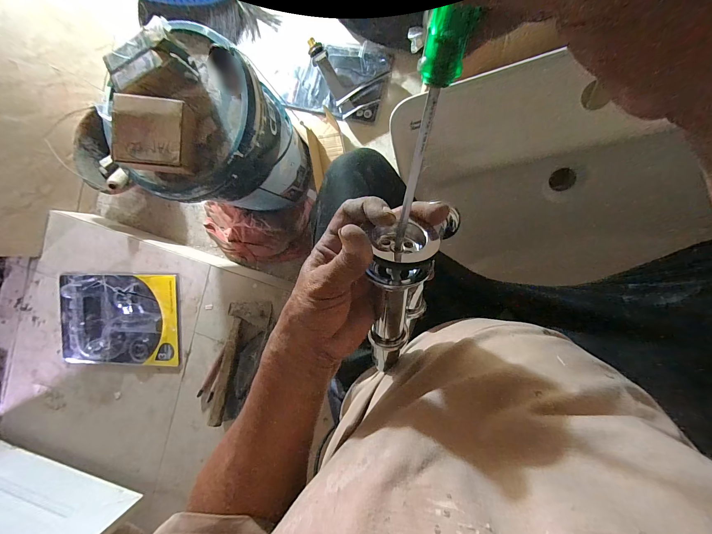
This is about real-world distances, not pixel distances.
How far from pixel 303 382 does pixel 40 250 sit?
46.36 inches

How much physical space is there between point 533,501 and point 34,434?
1395mm

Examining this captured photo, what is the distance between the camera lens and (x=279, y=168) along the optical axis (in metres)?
0.70

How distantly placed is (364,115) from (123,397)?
3.565 ft

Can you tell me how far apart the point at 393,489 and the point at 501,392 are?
12.0 cm

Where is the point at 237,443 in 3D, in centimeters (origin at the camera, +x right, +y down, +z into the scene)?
(-10.6, 15.9, 27.1)

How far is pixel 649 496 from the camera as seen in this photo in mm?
157

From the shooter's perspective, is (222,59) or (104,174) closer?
(222,59)

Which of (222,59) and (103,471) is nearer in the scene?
(222,59)

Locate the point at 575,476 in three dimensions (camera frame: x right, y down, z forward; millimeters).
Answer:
(129, 123, 177)

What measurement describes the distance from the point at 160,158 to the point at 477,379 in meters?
0.57

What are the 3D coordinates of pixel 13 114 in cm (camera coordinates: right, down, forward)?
(-92.4, -41.0, 81.1)

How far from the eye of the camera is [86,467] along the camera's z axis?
893 mm

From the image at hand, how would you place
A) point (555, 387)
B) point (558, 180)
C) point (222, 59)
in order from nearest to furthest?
point (555, 387), point (222, 59), point (558, 180)

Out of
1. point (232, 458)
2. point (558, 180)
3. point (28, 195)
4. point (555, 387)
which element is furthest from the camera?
point (28, 195)

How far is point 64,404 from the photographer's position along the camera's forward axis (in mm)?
926

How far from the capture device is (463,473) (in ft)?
0.63

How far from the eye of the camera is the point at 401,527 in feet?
0.51

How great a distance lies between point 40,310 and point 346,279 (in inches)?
48.13

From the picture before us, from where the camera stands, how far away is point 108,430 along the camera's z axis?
35.34 inches

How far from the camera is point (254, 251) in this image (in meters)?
0.90

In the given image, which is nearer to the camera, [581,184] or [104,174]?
[581,184]

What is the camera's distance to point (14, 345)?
3.189ft
